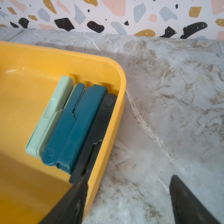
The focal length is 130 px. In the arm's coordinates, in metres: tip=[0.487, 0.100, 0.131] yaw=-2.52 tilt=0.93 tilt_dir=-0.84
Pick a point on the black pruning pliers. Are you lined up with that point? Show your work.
Black pruning pliers: at (99, 125)
Spot straight below the gripper: (139, 180)
Offset right in the picture ≈ -0.059 m
Offset up in the picture ≈ 0.073 m
Picture right, in the arm's axes = (cos(yaw), sin(yaw)) = (cos(-2.52), sin(-2.52)) = (-0.813, -0.582)
Picture up, in the arm's axes = (-sin(yaw), cos(yaw)) = (0.582, -0.813)
Move = offset right × picture right + offset up × picture up = -0.059 × (-0.813, -0.582) + 0.073 × (0.582, -0.813) = (0.090, -0.025) m
Goal = tip + move = (0.487, 0.100) + (0.090, -0.025) = (0.577, 0.075) m
Distance to move = √(0.090² + (-0.025)²) = 0.093 m
Lined up (within 0.02 m)? 0.093 ≥ 0.02, so no
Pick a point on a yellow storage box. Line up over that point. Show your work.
Yellow storage box: at (1, 97)
Spot straight below the gripper: (139, 180)
Offset right in the picture ≈ -0.301 m
Offset up in the picture ≈ 0.149 m
Picture right, in the arm's axes = (cos(yaw), sin(yaw)) = (cos(-2.52), sin(-2.52)) = (-0.813, -0.582)
Picture up, in the arm's axes = (-sin(yaw), cos(yaw)) = (0.582, -0.813)
Move = offset right × picture right + offset up × picture up = -0.301 × (-0.813, -0.582) + 0.149 × (0.582, -0.813) = (0.331, 0.054) m
Goal = tip + move = (0.487, 0.100) + (0.331, 0.054) = (0.818, 0.154) m
Distance to move = √(0.331² + 0.054²) = 0.335 m
Lined up already (within 0.02 m)? 0.335 ≥ 0.02, so no
